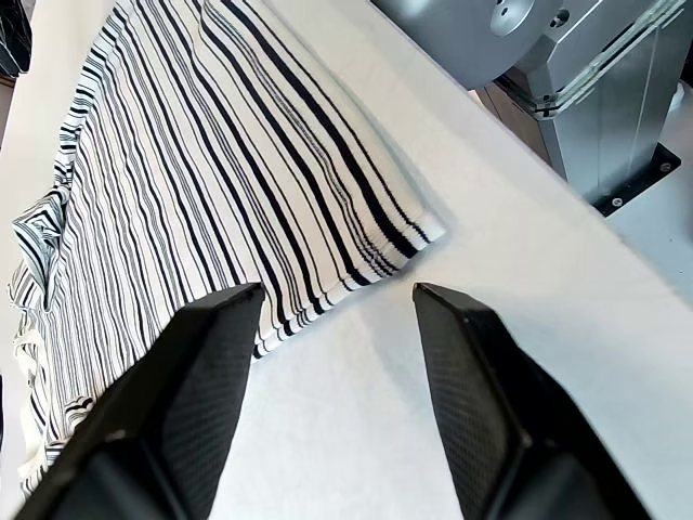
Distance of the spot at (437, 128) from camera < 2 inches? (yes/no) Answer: no
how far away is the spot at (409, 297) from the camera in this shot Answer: around 4.3 inches
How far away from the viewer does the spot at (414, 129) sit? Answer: around 4.5 inches
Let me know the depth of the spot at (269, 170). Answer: around 6.1 inches
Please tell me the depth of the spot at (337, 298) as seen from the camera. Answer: around 5.0 inches
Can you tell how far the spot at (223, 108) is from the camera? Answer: around 7.3 inches
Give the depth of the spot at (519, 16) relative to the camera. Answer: around 6.0 inches
